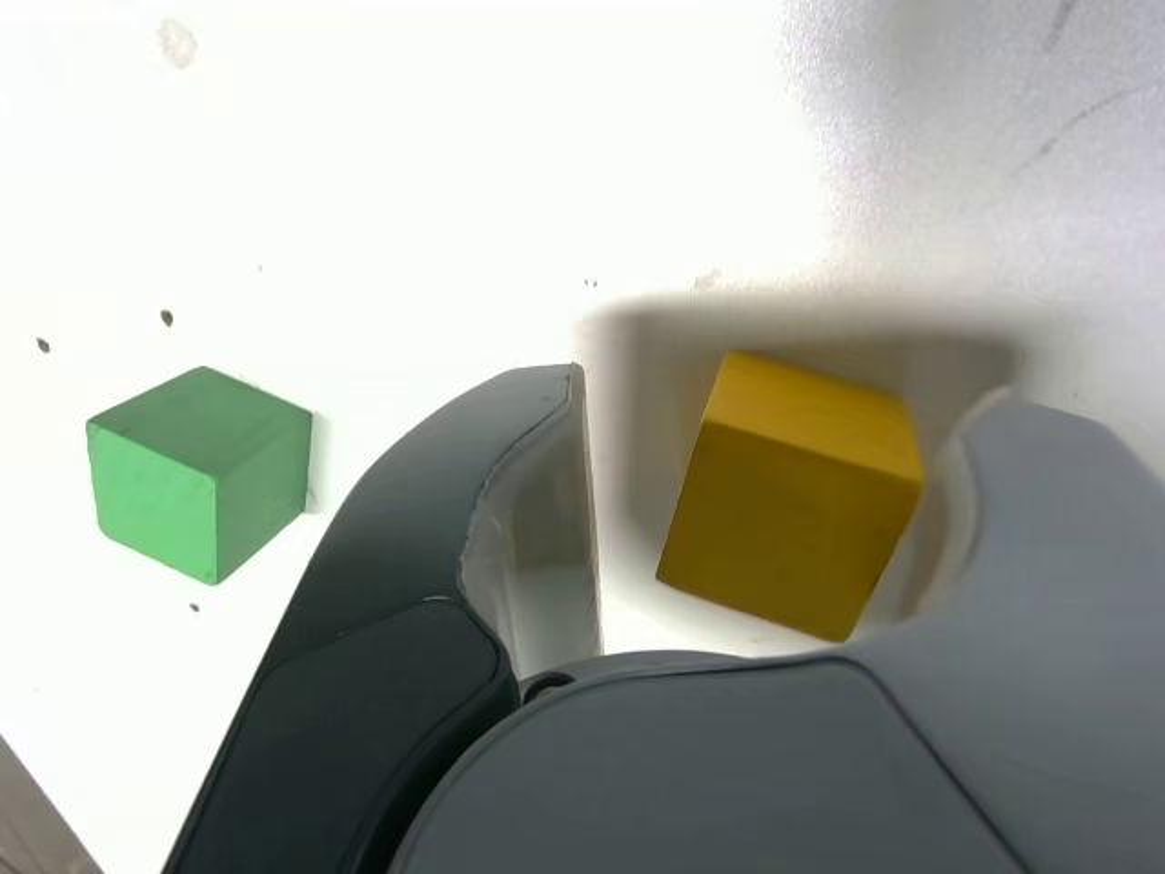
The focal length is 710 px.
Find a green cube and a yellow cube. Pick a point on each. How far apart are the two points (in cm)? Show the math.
Green cube: at (201, 474), depth ≈ 17.6 cm
Yellow cube: at (800, 501), depth ≈ 13.1 cm
Gap in the image plane ≈ 13.5 cm
Depth gap = 17.6 - 13.1 = 4.5 cm
Distance = √(gap in the image plane² + depth gap²) = √(13.5² + 4.5²) = 14.2 cm
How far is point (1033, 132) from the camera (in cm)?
12.6
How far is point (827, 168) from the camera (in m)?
0.139
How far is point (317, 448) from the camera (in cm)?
21.4
